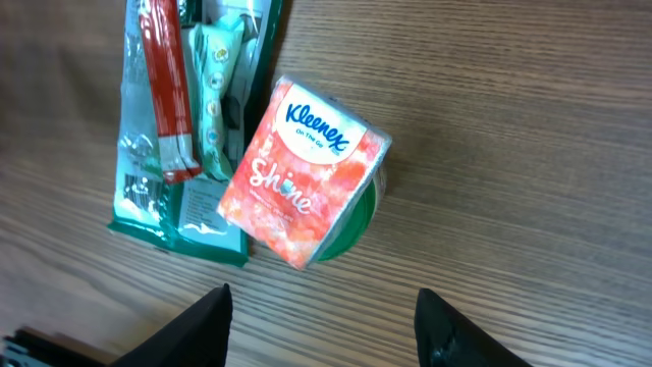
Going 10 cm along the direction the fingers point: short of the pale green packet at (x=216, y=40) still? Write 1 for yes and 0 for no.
1
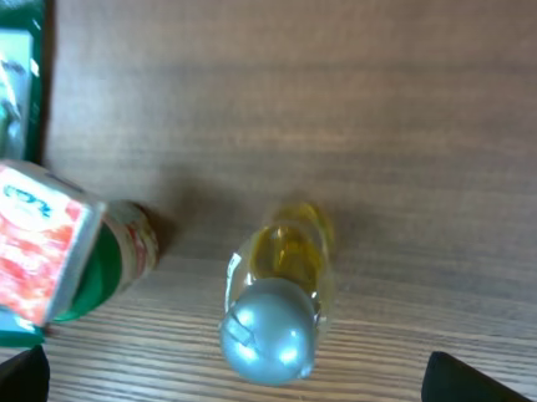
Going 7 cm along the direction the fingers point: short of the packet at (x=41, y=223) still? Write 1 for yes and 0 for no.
1
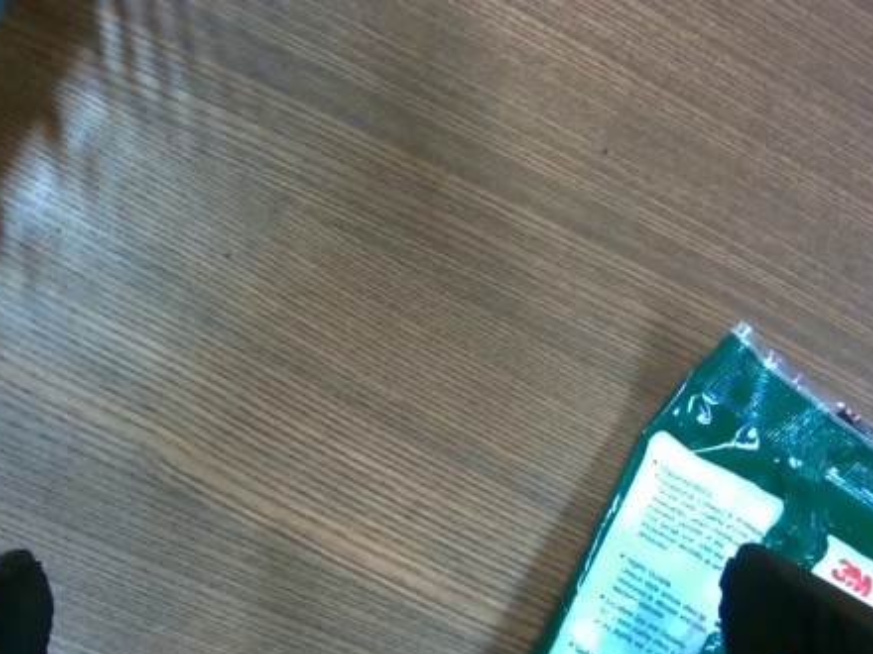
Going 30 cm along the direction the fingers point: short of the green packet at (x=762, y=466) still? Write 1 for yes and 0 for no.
0
